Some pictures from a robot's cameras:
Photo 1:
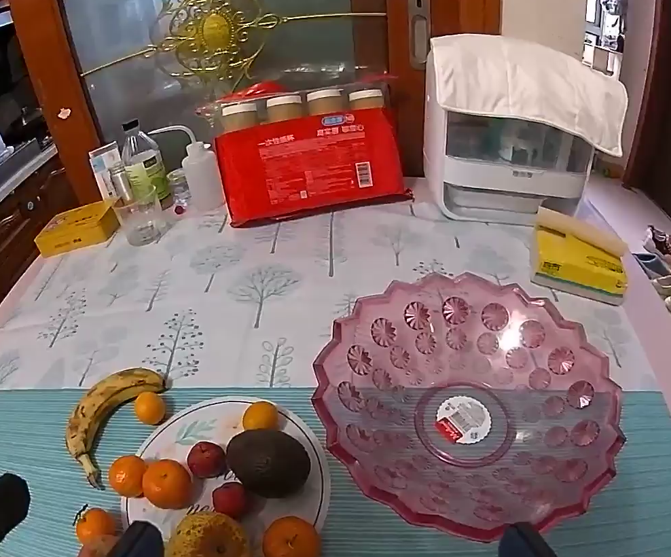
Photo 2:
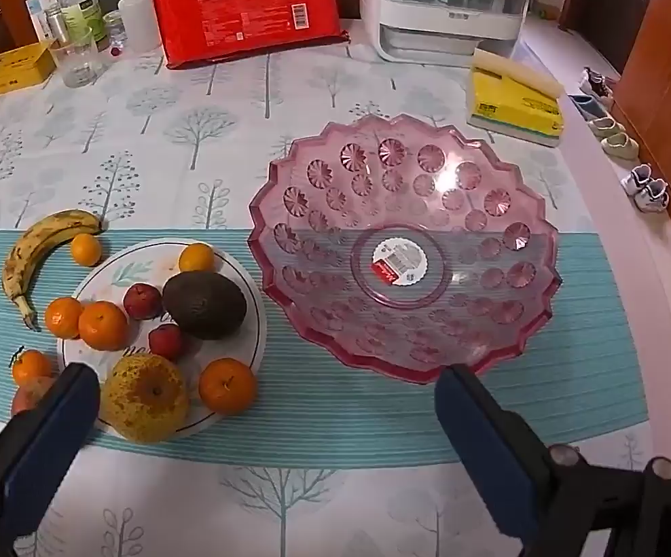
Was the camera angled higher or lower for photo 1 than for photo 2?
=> Higher
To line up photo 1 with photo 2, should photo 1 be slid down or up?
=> Up
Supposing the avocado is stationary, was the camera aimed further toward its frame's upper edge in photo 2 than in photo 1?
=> No
